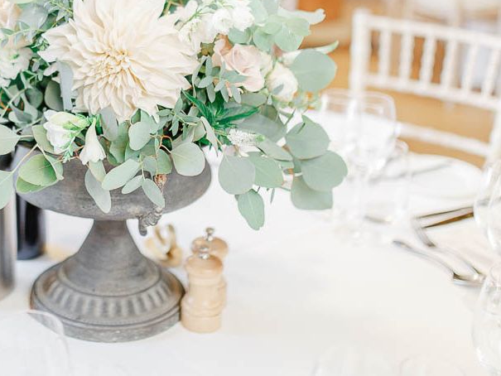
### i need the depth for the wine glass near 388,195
about 1.96 m

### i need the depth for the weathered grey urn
about 1.61 m

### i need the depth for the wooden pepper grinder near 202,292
about 1.59 m

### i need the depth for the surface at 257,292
about 1.70 m

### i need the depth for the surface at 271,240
about 1.83 m

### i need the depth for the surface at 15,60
about 1.50 m

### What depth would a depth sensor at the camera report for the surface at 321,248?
about 1.82 m

